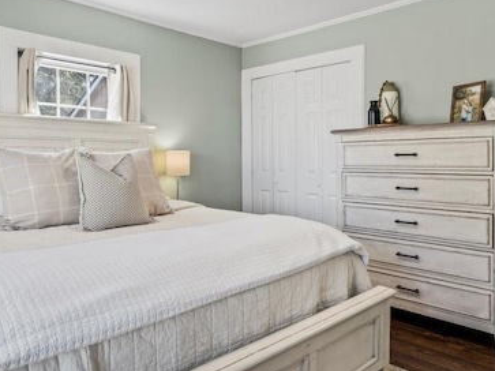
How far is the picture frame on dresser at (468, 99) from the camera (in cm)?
293.6
